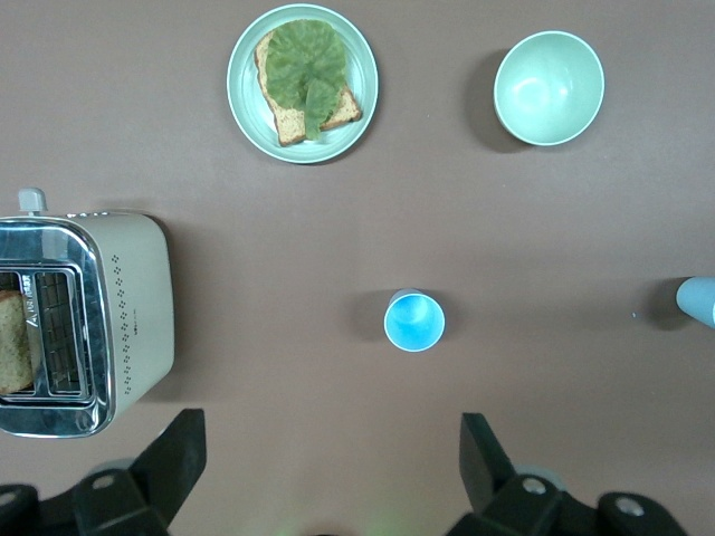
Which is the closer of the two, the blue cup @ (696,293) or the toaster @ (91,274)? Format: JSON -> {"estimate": "toaster"}
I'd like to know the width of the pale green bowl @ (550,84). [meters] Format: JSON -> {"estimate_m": 0.131}
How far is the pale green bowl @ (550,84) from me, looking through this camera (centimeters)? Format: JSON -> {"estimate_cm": 56.6}
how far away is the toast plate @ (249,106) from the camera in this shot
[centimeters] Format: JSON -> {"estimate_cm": 58.0}
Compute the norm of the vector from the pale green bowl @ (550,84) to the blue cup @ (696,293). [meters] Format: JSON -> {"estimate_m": 0.347}
